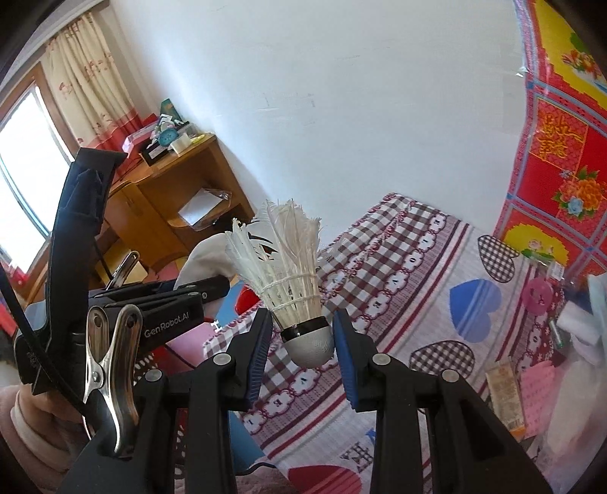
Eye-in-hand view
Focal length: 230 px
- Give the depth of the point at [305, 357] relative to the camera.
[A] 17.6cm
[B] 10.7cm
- [B]
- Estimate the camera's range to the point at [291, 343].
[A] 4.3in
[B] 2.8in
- [A]
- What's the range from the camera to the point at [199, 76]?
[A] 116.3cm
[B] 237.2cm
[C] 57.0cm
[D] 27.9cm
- [C]
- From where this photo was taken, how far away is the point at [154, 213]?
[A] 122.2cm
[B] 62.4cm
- [A]
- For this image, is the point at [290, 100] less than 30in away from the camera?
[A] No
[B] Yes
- [B]
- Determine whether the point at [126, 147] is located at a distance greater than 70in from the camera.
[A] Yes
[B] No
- [B]
